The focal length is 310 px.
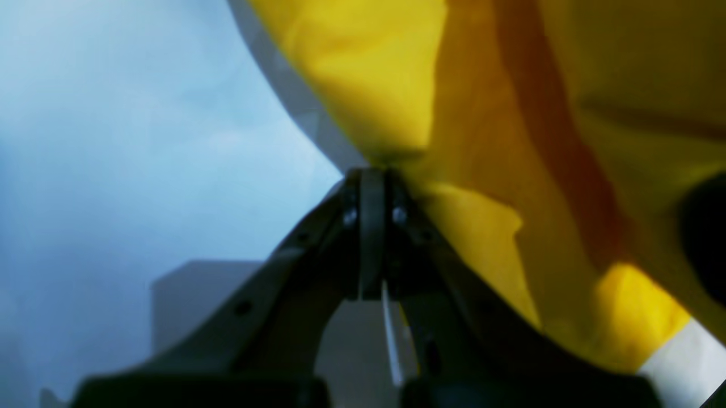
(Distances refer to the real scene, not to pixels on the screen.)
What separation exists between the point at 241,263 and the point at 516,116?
0.12 meters

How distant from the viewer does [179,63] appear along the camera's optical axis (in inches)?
3.91

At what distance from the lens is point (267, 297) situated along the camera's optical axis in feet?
0.21

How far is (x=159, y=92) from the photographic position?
9.9 cm

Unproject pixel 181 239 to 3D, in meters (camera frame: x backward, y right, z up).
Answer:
(-0.106, -0.065, -0.011)

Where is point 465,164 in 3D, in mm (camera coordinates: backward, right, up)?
(-117, 37, 16)

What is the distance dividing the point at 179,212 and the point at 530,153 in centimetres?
13.7

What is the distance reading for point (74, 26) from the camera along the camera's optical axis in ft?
0.30

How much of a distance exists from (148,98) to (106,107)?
0.01 m

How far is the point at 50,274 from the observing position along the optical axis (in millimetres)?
98

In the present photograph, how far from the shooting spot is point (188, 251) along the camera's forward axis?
0.350 feet

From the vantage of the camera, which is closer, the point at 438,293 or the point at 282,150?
the point at 438,293

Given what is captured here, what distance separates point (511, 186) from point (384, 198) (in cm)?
6.0

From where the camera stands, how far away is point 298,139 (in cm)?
11.0

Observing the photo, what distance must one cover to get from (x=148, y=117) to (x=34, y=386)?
100 millimetres

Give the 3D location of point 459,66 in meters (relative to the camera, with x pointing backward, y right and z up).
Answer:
(-0.117, 0.034, 0.054)

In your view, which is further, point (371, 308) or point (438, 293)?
point (371, 308)

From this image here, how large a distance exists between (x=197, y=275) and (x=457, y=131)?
10.9cm

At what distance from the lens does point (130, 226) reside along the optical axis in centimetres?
10.1

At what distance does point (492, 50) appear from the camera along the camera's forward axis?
11.8 cm
